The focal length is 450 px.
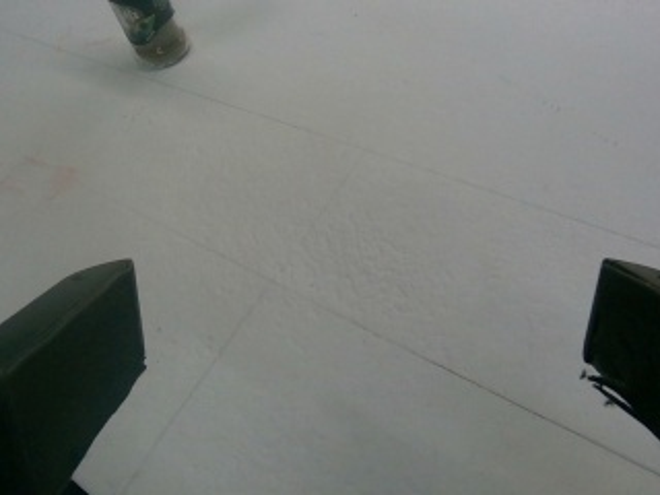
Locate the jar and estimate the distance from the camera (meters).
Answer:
(149, 34), 0.297 meters

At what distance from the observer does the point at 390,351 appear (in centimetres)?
18.7

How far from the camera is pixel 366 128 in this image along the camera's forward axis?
258 mm

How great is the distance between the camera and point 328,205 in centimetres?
23.1

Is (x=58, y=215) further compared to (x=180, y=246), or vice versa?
(x=58, y=215)

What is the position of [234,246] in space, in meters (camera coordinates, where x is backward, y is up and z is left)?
(-0.223, 0.001, 0.048)

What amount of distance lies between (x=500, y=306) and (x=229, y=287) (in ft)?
0.398

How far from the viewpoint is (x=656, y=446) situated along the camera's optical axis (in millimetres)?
160

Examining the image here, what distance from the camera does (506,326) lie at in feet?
0.615

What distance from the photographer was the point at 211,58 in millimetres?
312

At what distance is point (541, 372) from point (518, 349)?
12mm

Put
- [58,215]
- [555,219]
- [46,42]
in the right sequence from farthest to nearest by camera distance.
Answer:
[46,42]
[58,215]
[555,219]

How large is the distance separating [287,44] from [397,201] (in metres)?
0.158

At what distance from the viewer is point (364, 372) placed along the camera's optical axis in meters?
0.184

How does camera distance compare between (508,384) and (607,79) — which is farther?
(607,79)

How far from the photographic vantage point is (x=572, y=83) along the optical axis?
26.0cm

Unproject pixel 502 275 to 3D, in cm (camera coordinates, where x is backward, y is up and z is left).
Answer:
(-20.0, -1.2, -7.6)

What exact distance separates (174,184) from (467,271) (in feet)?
0.535
